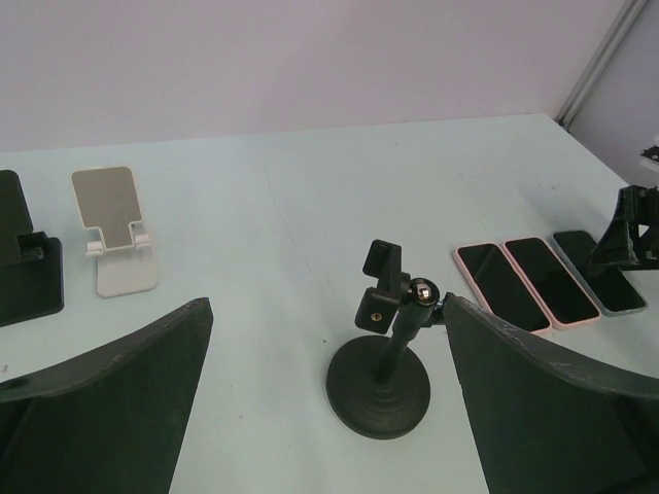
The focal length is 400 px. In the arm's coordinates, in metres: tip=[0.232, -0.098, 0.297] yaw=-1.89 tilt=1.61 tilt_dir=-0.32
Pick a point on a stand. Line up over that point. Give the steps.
Stand: pixel (378, 387)
Going straight down, the gripper lands at: (295, 479)
Error right in the picture ≈ 0.082 m
Error up in the picture ≈ 0.084 m
Picture right, in the arm's axes = (cos(yaw), sin(yaw)) = (cos(-1.89), sin(-1.89)) = (-0.314, -0.949)
Picture up, in the arm's axes = (-sin(yaw), cos(yaw)) = (0.949, -0.314)
Move = error right * picture right + error up * picture up = 0.082 * (-0.314, -0.949) + 0.084 * (0.949, -0.314) = (0.054, -0.104) m
Goal = tip + move = (0.232, -0.098) + (0.054, -0.104) = (0.286, -0.202) m
Distance to move = sqrt(0.054^2 + (-0.104)^2) = 0.117 m
Lined up before the move (within 0.02 m)? 0.117 >= 0.02, so no
